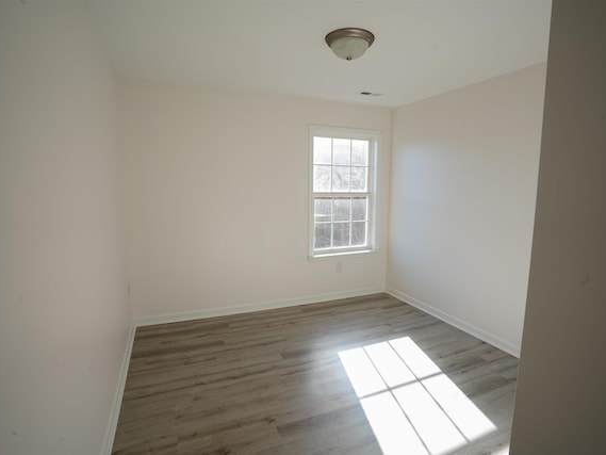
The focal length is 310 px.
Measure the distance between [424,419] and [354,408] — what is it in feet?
1.47

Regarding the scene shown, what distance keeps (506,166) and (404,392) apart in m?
2.11

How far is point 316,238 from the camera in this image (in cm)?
391

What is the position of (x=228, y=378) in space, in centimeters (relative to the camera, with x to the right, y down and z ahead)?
(-57, 116, 236)

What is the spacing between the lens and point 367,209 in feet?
13.5

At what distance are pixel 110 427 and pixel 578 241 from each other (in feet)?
7.75

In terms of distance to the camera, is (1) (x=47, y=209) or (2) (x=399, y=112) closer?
(1) (x=47, y=209)

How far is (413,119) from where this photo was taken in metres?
3.64

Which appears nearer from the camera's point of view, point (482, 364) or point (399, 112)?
point (482, 364)

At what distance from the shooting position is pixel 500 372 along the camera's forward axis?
2404mm

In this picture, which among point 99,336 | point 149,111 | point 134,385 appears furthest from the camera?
point 149,111

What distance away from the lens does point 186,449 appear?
174 cm

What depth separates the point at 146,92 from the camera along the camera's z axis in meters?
2.99

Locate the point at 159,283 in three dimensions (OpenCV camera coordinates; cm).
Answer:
(-150, 59, 326)

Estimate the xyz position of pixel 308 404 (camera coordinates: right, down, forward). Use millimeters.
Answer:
(40, 1198, 2070)

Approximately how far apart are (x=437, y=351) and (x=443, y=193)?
163 cm

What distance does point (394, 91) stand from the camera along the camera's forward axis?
10.4 feet

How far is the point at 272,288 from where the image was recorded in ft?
12.1

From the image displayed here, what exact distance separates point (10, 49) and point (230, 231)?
8.55 feet

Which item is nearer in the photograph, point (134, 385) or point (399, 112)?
point (134, 385)

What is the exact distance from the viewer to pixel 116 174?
8.77 feet

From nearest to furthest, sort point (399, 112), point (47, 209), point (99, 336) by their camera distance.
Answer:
1. point (47, 209)
2. point (99, 336)
3. point (399, 112)

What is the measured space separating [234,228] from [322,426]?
2170 millimetres
